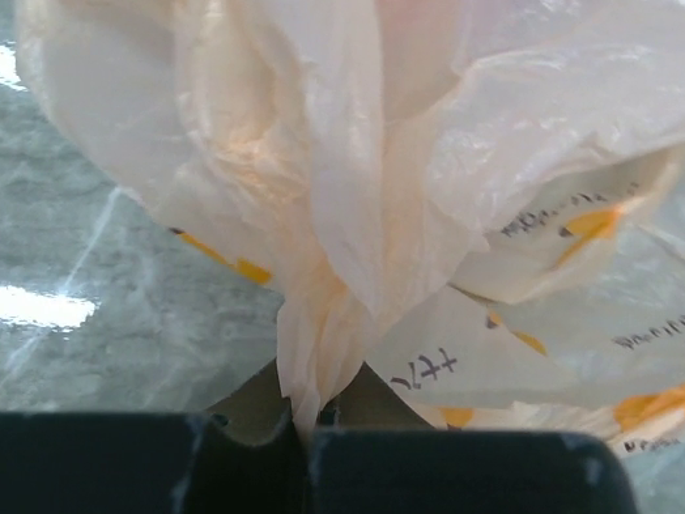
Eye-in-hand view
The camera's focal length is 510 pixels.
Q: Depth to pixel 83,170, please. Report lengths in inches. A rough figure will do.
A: 8 inches
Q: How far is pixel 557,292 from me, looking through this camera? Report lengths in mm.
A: 229 millimetres
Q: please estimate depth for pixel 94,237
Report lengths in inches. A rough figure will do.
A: 8 inches
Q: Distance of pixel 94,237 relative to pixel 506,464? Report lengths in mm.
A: 205 millimetres
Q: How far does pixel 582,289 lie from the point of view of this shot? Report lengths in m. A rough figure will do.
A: 0.23 metres
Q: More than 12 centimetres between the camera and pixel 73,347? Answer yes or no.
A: Yes
